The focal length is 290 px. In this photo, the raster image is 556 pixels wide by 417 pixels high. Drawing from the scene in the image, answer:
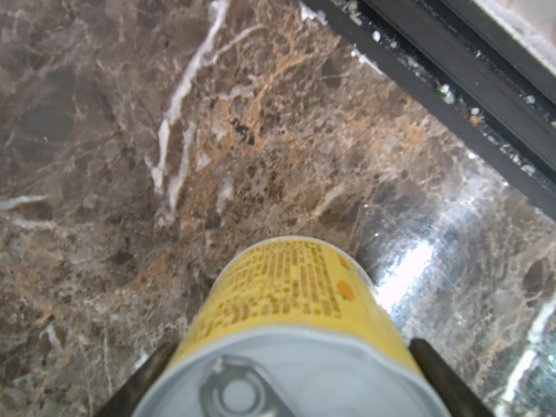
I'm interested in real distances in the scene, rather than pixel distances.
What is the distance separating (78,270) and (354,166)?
0.401 ft

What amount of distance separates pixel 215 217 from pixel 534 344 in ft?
0.472

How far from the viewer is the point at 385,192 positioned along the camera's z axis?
0.368 ft

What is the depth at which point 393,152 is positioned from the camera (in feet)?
0.359

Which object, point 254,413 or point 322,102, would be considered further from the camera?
point 322,102

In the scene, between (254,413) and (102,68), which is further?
(102,68)

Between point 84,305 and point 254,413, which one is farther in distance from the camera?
point 84,305

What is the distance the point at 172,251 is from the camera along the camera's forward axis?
12.3cm

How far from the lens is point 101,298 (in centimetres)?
12.9

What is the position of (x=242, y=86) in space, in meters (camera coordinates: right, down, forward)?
(-0.013, -0.045, 0.110)

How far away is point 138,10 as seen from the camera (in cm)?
10.8

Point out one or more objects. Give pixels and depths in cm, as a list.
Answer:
- yellow can [283,290]: 7.4 cm

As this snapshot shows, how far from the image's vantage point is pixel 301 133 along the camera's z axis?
0.364ft

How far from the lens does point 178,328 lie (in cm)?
12.8

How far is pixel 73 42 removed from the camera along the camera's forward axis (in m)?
0.112

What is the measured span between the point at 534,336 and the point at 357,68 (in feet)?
0.420

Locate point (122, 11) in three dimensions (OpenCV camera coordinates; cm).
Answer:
(-5.9, -7.0, 10.9)

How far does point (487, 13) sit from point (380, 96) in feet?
0.322
